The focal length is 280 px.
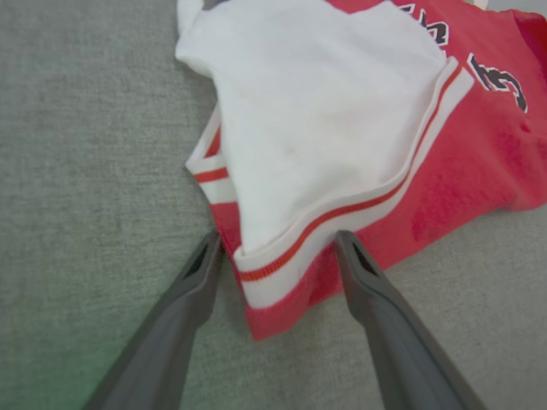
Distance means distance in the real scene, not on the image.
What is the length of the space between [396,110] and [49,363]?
0.551 ft

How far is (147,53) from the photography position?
114 mm

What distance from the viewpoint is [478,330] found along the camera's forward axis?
0.493ft

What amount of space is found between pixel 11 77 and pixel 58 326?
0.285 ft

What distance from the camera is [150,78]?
4.31 inches

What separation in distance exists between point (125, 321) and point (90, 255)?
0.021 meters

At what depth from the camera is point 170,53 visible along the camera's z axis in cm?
11.8

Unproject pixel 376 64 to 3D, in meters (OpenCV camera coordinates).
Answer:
(0.054, -0.074, 0.145)

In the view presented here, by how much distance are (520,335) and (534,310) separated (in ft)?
0.073

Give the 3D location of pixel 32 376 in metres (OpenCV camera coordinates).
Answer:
(-0.061, 0.044, 0.069)

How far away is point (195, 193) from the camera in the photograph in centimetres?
9.6

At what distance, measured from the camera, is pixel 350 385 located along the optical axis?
11.3 cm

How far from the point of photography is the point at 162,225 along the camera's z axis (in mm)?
90

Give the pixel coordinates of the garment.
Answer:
(318, 114)

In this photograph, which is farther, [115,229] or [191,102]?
[191,102]

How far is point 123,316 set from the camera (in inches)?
3.11

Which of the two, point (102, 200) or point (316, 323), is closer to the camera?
point (102, 200)
